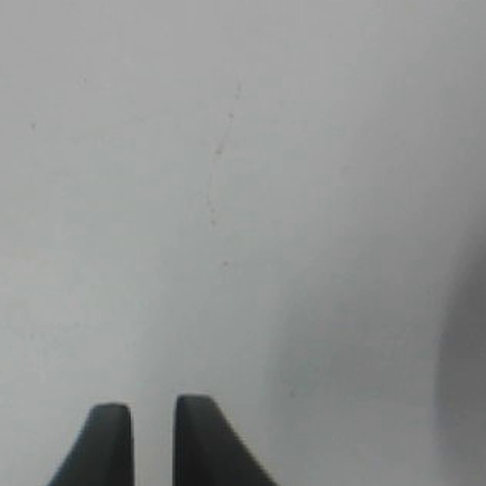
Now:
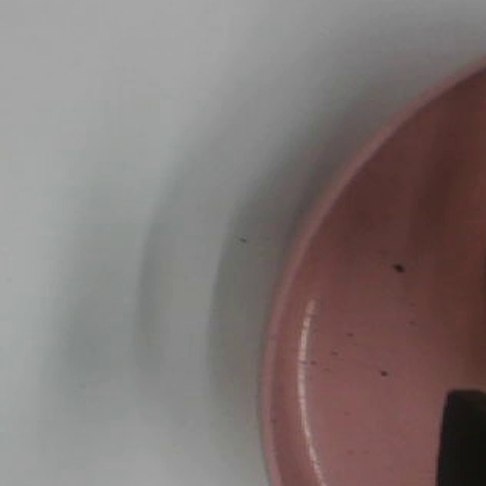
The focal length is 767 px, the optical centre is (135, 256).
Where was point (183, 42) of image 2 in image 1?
[480, 150]
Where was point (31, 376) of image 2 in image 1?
out of view
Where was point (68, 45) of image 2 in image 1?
[355, 164]
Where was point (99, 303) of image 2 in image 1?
[409, 432]
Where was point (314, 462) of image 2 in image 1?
out of view
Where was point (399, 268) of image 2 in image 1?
out of view
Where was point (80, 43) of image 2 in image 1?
[368, 161]
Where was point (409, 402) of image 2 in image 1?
out of view
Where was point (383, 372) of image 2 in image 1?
out of view
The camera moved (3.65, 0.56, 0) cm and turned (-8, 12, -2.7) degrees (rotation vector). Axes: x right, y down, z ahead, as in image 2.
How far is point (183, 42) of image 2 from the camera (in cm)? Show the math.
Match in image 1: (480, 150)
Lens distortion: small
With the camera's turn undone = (480, 150) rotated by (8, -12, 2.7) degrees = (314, 61)
Parallax in x = 314 - 183 = 131 px
Pixels from centre = 314 - 135 = 179 px
Depth = (focal length * move right - pixels from centre * move ahead) / parallax = (767 * 3.65 - 179 * 0) / 131 = (2799.55 - 0) / 131 = 2799.55 / 131 = 21.4 cm
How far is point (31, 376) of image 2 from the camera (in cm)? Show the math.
Match in image 1: out of view, so can't triangulate
Depth by eye: about 22.0 cm
